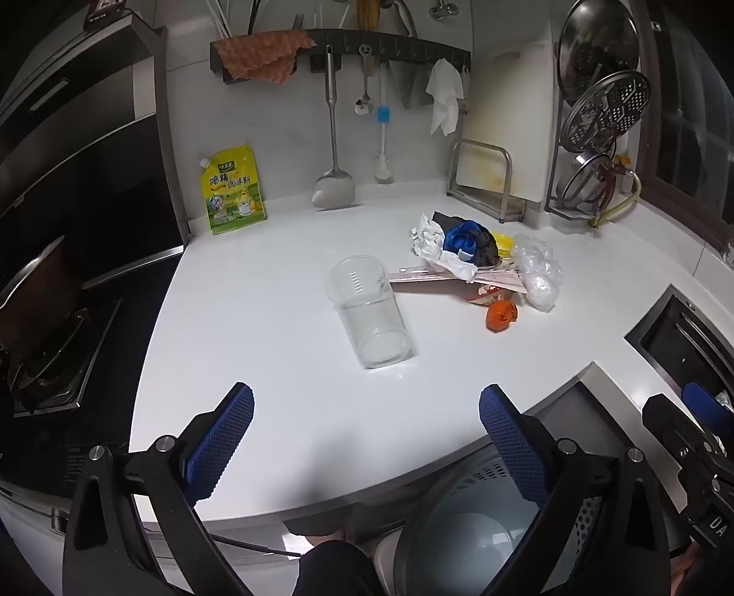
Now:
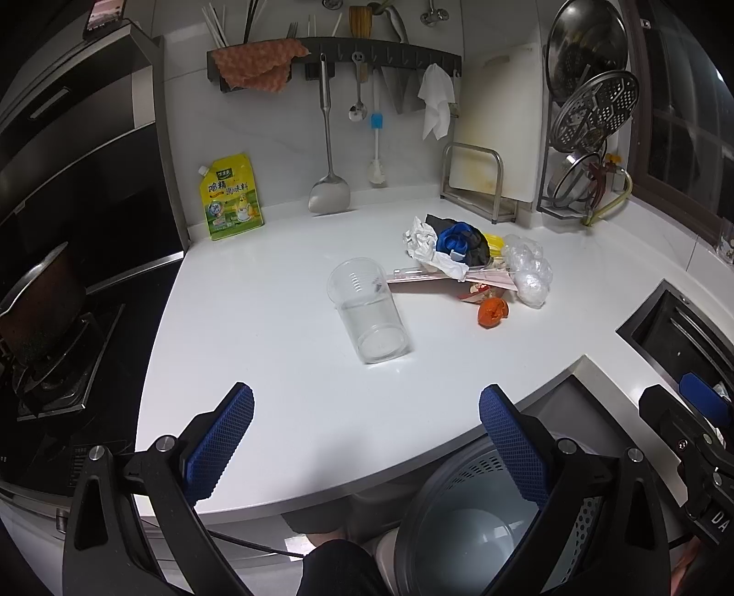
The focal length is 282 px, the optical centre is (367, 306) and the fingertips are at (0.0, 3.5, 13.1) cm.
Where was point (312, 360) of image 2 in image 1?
[311, 362]
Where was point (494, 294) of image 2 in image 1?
[503, 296]
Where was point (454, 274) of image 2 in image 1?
[463, 275]
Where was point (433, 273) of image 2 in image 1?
[440, 272]
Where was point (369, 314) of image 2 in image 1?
[371, 314]
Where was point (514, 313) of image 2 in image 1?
[522, 316]
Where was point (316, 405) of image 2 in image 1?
[315, 408]
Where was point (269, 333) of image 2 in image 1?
[268, 331]
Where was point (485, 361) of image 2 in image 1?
[492, 366]
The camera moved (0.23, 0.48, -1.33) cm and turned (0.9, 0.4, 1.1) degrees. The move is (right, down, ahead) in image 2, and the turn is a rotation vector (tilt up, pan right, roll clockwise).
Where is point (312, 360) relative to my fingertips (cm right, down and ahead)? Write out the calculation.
Match in image 1: (311, 362)
Lens distortion: small
With the camera's turn undone = (311, 362) rotated by (-0.9, -0.4, -1.1) degrees = (310, 368)
Disparity in y = 368 - 360 = 8 px, too small to triangulate
Depth ~ 27.2 cm
Right of the camera = (x - centre x) * depth / focal length = (312 - 367) * 27.2 / 282 = -5.3 cm
Down from the camera = (y - centre y) * depth / focal length = (360 - 306) * 27.2 / 282 = 5.2 cm
From the fingertips = (right, down, depth) - fingertips = (-5.3, 5.2, 27.2) - (0.0, 3.5, 13.1) = (-5.3, 1.7, 14.1) cm
Between the fingers? no
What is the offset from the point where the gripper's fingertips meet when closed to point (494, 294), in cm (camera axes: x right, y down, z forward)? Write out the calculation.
Match in image 1: (503, 296)
Lens distortion: small
With the camera's turn undone = (503, 296) rotated by (-0.9, -0.4, -1.1) degrees = (500, 298)
Disparity in x = 500 - 494 = 6 px, too small to triangulate
Depth ~ 32.5 cm
Right of the camera ~ 15.9 cm
Down from the camera ~ -1.5 cm
From the fingertips = (right, down, depth) - fingertips = (15.9, -1.5, 32.5) - (0.0, 3.5, 13.1) = (15.9, -5.0, 19.4) cm
Between the fingers? no
